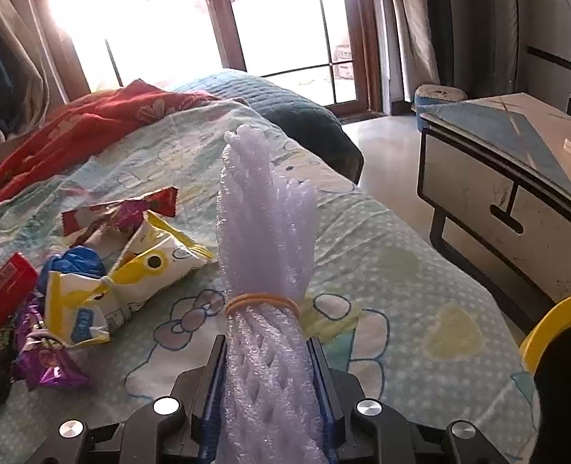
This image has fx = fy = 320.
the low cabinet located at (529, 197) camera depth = 53 cm.
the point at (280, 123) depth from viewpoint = 70 cm.
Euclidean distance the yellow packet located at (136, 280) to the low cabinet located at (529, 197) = 72 cm.
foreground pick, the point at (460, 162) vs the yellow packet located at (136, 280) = The yellow packet located at (136, 280).
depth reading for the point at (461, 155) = 68 cm.
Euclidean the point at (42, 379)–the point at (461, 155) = 84 cm.
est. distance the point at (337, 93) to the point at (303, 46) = 38 cm.
